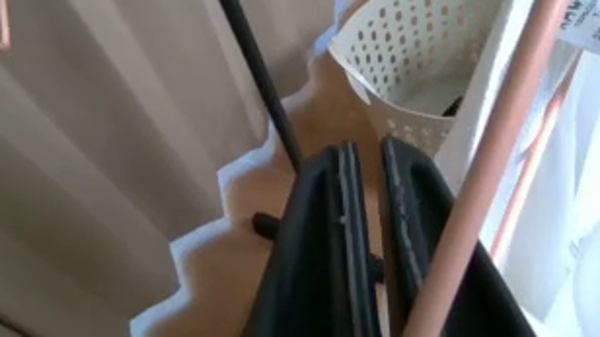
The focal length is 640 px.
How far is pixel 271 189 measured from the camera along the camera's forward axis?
1448 mm

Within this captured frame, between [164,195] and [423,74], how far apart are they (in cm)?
63.4

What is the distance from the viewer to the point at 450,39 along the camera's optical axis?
1384 millimetres

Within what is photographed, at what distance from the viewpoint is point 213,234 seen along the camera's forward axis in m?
1.42

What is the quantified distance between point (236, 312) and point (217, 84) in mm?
461

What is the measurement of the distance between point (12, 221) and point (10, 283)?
0.09 m

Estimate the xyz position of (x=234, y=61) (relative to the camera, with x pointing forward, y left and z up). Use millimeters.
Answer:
(1278, 129, 212)

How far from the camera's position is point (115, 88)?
1005 millimetres

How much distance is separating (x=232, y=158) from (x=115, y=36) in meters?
0.53

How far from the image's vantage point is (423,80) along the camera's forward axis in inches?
57.14

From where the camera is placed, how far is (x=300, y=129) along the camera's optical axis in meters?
1.52

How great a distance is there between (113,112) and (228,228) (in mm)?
467

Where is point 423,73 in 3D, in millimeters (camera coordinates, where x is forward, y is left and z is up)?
(1442, -277, 215)

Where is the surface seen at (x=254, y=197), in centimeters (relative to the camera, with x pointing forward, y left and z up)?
(145.0, 10.4, -6.6)

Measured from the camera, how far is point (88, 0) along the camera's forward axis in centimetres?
90.2

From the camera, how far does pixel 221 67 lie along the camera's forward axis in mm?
1248

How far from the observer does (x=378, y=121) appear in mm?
1167

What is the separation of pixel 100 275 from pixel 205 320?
270mm
